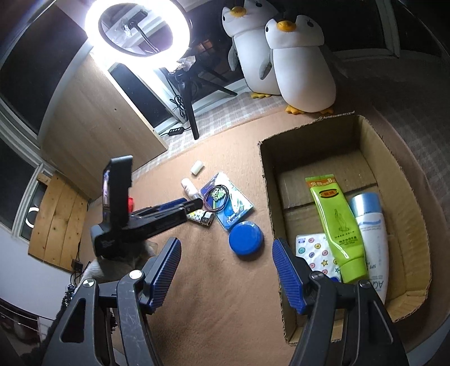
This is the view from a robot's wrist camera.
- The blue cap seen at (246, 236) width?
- 5.0 cm
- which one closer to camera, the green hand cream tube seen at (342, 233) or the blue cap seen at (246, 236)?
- the green hand cream tube
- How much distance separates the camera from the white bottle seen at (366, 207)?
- 15.8 cm
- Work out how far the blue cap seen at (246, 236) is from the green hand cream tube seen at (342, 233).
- 13.3 cm
